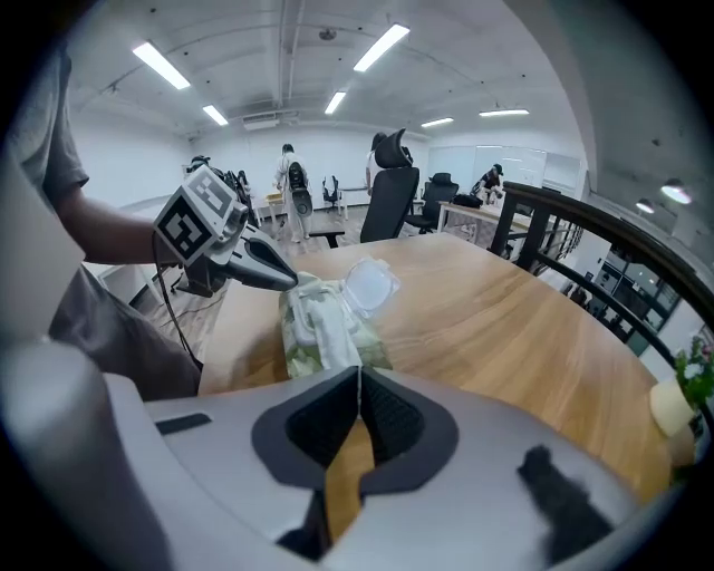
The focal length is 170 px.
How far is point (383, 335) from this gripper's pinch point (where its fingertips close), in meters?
0.144

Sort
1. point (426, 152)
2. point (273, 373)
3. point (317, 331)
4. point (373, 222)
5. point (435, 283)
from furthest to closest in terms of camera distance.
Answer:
1. point (426, 152)
2. point (373, 222)
3. point (435, 283)
4. point (273, 373)
5. point (317, 331)

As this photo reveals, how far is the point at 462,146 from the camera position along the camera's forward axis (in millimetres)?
3733

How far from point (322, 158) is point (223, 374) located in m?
5.596

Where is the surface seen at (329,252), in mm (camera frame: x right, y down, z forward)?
(-96, -98, 504)

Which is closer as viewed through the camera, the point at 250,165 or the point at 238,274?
the point at 238,274

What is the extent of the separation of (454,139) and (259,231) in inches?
253.47

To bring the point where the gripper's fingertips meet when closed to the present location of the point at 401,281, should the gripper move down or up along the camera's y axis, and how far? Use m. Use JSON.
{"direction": "up", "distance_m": 0.059}

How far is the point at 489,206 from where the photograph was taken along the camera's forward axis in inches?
64.99

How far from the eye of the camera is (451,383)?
0.574ft

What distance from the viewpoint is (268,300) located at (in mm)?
314

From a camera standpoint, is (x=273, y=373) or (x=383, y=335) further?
(x=383, y=335)

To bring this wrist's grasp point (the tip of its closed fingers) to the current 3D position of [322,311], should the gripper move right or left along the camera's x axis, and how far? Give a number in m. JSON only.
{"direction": "left", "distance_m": 0.037}

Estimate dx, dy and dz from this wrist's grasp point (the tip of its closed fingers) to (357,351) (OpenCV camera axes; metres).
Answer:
(0.003, 0.013, 0.052)

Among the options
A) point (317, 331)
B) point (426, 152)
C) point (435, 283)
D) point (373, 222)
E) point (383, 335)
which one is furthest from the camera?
point (426, 152)

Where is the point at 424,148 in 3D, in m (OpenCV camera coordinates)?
(2.198, -4.730, 4.737)

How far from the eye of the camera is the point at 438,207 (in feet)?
6.659

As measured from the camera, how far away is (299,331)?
169 millimetres

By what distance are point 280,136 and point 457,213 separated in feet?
16.430

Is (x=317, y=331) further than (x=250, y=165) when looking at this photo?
No

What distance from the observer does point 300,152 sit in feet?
12.872

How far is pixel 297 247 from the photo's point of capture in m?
2.735

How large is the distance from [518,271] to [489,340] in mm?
351

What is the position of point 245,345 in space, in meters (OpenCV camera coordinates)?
(-0.179, 0.094, 0.224)

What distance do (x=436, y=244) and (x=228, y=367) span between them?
0.637m

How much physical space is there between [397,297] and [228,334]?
0.314m

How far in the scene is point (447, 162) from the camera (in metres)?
4.383
